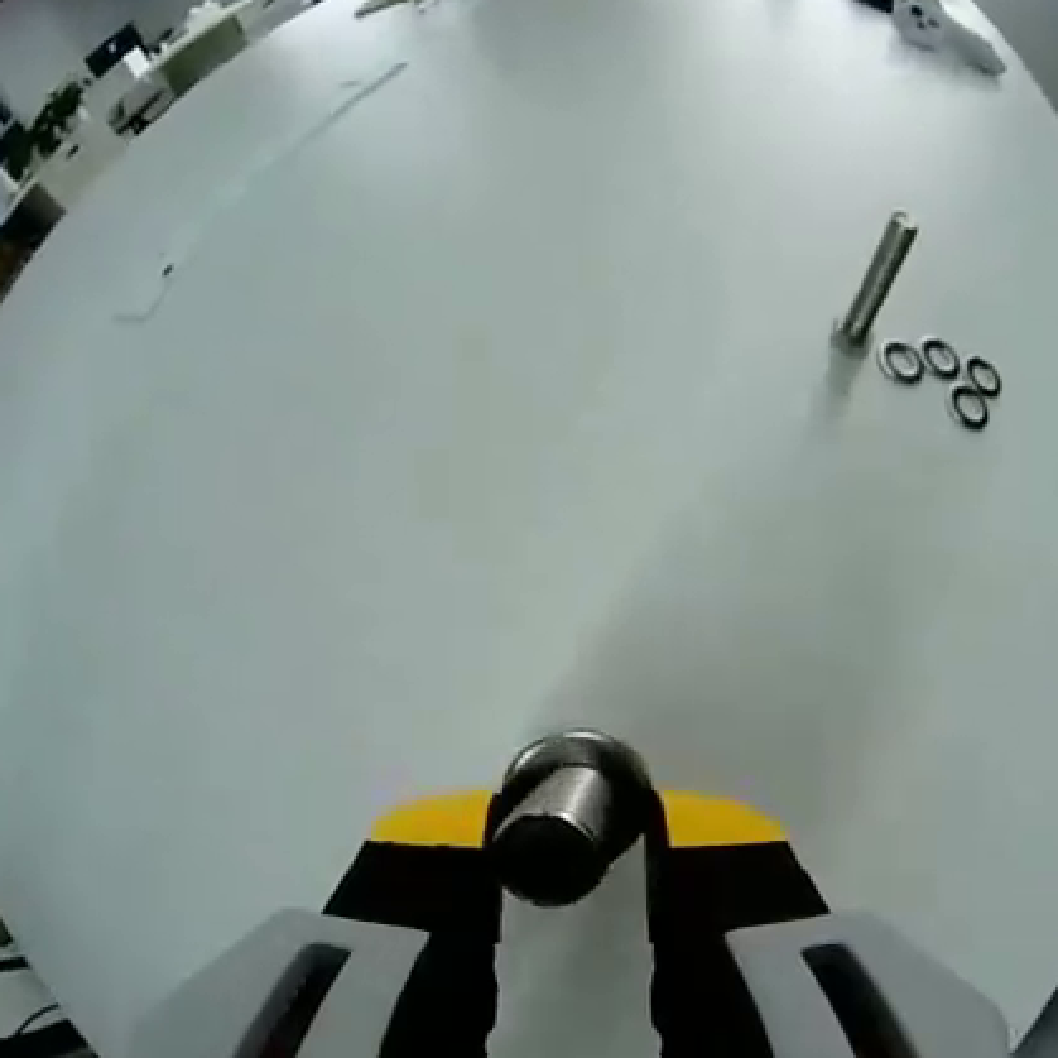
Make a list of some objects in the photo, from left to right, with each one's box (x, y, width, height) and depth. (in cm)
metal bolt: [487, 730, 162, 176]; 9.4 cm
metal ring washer: [876, 338, 48, 46]; 16.3 cm
metal ring washer: [919, 336, 43, 43]; 16.1 cm
metal ring washer: [947, 384, 43, 48]; 15.5 cm
metal ring washer: [965, 356, 37, 43]; 15.7 cm

